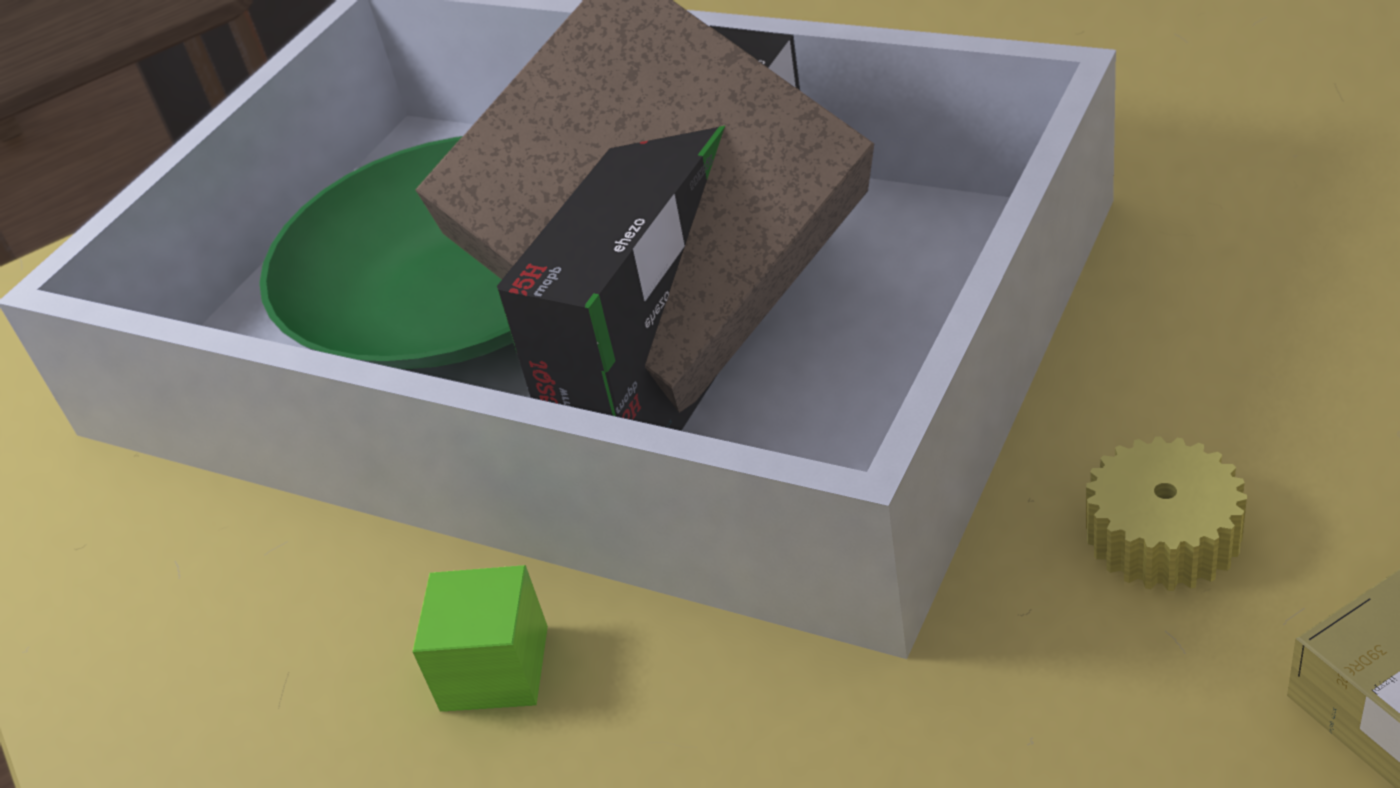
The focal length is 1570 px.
depth from camera for the gear
I need it in millimetres. No need to be exact. Digits only.
Answer:
521
Measured side to side, is the gear larger than 28 millimeters?
Answer:
yes
Quick one: the box at pixel [646, 95] or the block at pixel [481, 638], which is farther out from the camera?
Answer:
box
